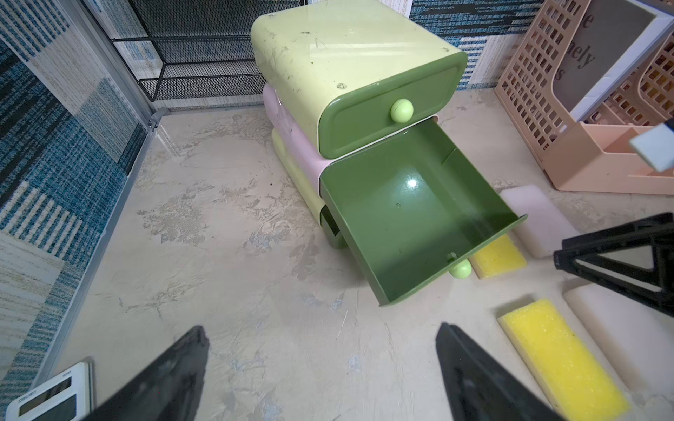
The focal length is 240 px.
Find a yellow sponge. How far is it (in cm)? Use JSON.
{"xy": [581, 391], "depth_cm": 26.8}
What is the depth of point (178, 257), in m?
0.37
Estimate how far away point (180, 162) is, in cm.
48.7
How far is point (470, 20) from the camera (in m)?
0.52
